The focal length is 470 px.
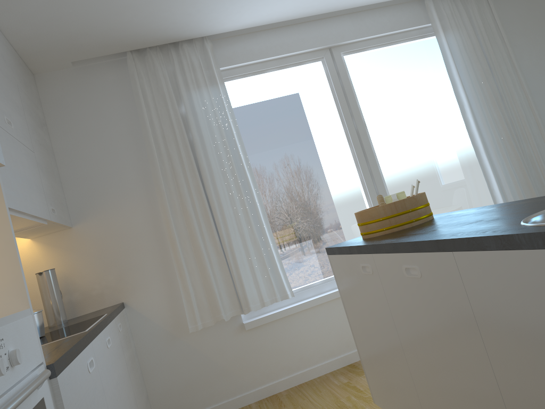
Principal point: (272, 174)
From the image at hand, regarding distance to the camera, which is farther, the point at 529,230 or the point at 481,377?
the point at 481,377

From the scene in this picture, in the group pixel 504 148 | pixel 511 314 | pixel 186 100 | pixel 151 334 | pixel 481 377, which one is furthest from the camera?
pixel 504 148

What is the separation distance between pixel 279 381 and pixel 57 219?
1904 mm

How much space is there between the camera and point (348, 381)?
3.20 meters

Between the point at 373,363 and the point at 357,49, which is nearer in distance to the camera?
the point at 373,363

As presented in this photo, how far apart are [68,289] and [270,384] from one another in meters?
1.57

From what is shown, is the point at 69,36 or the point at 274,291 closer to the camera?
the point at 69,36

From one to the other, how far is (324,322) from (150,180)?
168 cm

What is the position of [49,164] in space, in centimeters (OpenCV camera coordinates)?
(-147, -7, 310)

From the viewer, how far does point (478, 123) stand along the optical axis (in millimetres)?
4088

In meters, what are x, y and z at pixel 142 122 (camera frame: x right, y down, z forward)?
(-0.95, -0.38, 3.46)

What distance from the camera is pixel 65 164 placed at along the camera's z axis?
3.37m

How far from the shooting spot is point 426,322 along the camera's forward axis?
67.3 inches

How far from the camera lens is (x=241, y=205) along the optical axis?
3.48m

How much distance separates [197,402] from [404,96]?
2948mm

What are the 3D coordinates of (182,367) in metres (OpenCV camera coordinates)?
(-0.63, 1.35, 3.29)

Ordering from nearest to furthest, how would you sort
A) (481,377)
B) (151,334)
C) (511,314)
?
(511,314), (481,377), (151,334)

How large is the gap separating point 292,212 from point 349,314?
135 cm

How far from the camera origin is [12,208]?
2.07 metres

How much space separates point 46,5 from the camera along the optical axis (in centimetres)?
266

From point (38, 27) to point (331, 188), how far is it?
2.37m

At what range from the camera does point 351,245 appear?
2.22 meters

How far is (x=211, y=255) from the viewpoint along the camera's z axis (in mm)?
3382
